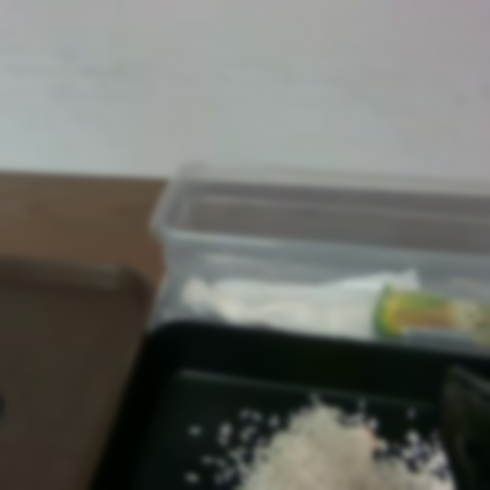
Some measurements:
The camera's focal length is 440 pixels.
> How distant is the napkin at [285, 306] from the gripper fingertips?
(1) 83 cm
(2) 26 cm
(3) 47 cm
2
